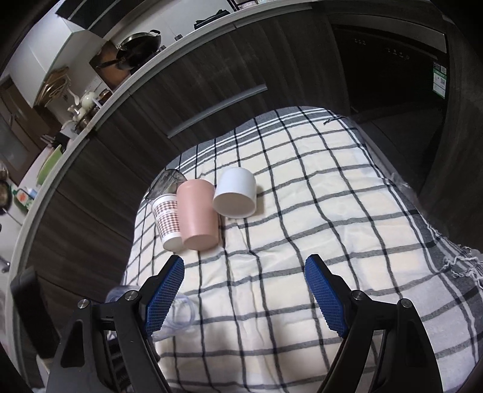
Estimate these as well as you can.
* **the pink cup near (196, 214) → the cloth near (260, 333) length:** 0.20 m
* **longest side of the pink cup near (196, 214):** 0.12 m
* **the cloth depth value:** 0.20 m
